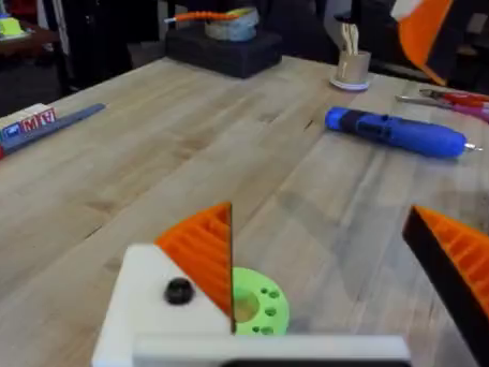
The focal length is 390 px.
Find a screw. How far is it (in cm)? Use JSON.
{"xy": [179, 293], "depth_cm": 10.9}
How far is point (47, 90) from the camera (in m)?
2.918
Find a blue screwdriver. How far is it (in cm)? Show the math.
Position in the image: (431, 140)
Edge pixels: (325, 120), (482, 149)
Size in the image = sqrt((482 - 325)**2 + (149 - 120)**2) = 160 px
Actual size ~ 24.8 cm
Distance from the camera = focal length * actual size / size in the image = 390 * 24.8 / 160 = 60.5 cm
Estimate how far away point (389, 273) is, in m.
0.395
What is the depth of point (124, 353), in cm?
9.2
